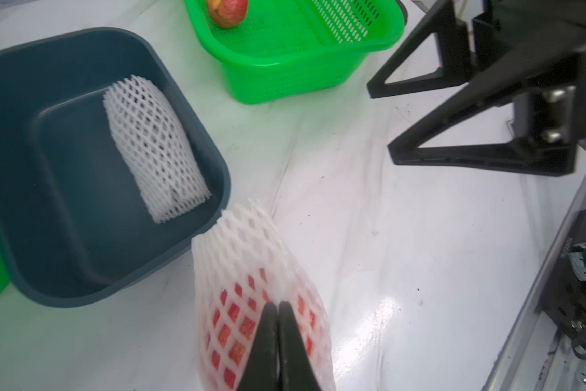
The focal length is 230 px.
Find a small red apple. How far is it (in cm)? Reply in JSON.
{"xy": [227, 1], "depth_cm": 31.3}
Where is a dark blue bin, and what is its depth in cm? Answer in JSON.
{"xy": [81, 239], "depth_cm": 22.1}
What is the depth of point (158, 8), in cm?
35.5
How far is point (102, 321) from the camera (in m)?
0.203
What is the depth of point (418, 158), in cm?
12.7
